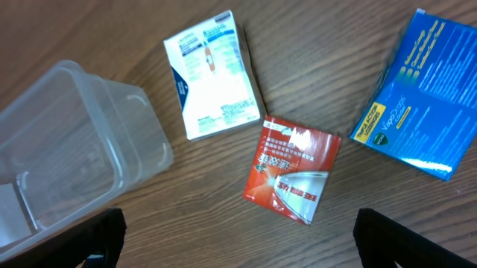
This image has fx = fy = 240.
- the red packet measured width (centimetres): 6.8
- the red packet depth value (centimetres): 22.2
